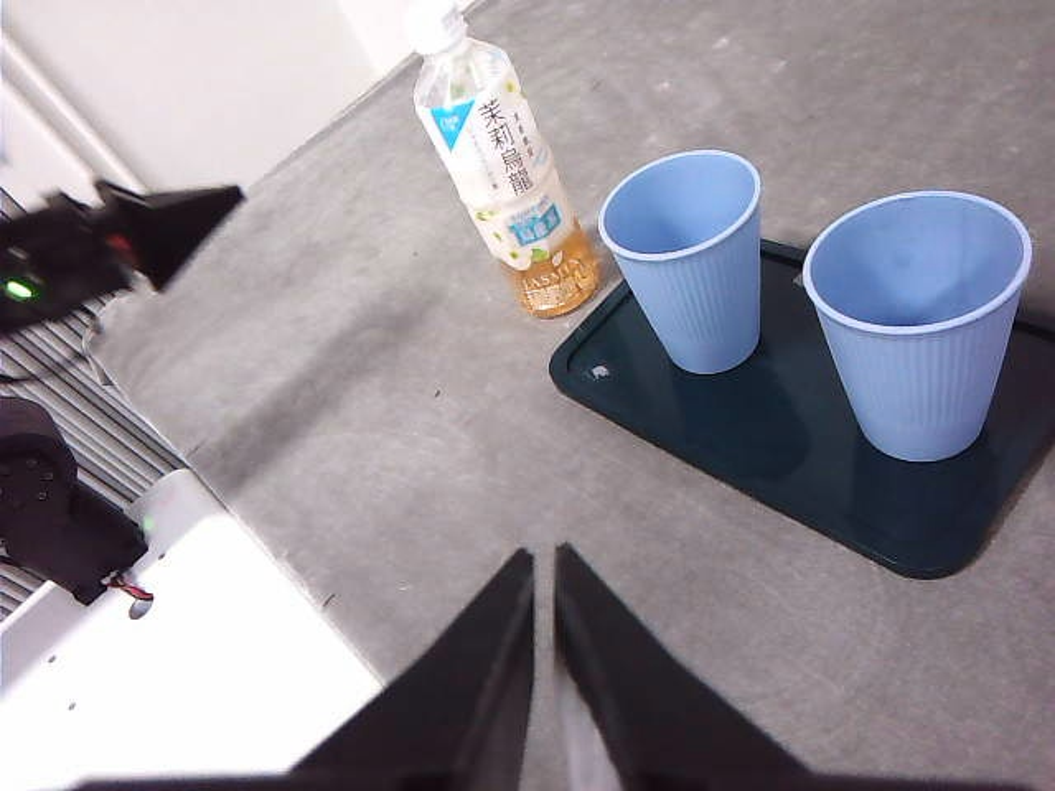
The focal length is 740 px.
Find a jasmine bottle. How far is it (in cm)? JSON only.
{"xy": [503, 165], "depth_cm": 42.5}
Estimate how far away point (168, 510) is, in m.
0.544
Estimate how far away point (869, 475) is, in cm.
36.7
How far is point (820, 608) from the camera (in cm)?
34.0
